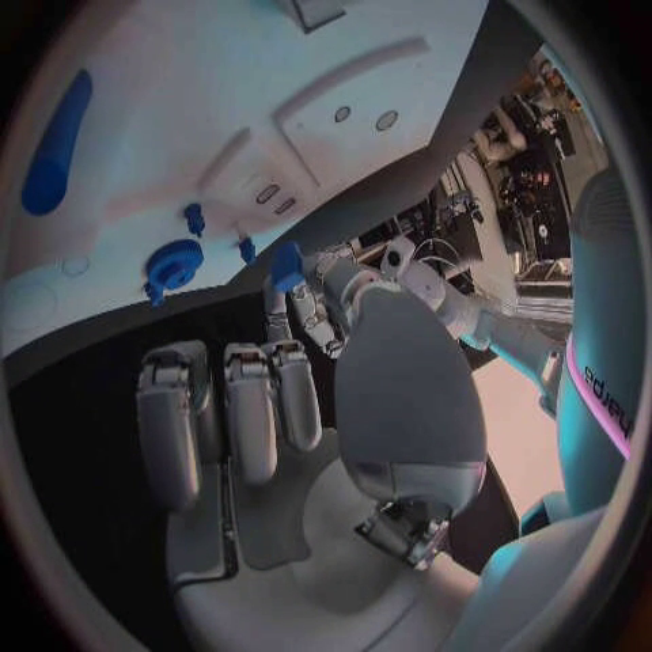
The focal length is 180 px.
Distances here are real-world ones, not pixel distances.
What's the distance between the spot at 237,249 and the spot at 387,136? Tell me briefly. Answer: Looks like 21.5 cm.
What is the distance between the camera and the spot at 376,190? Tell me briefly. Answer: 28.5 cm.
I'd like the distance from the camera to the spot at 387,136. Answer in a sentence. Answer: The camera is 13.7 cm from the spot at 387,136.
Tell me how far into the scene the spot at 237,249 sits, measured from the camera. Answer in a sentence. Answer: I'd estimate 23.0 cm.
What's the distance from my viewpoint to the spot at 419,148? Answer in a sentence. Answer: I'd say 18.2 cm.
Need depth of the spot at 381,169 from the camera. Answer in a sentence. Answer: It's 21.4 cm away.
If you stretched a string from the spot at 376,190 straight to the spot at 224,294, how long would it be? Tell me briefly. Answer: Just about 37.3 cm.
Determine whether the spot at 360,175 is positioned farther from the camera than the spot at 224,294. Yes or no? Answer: No
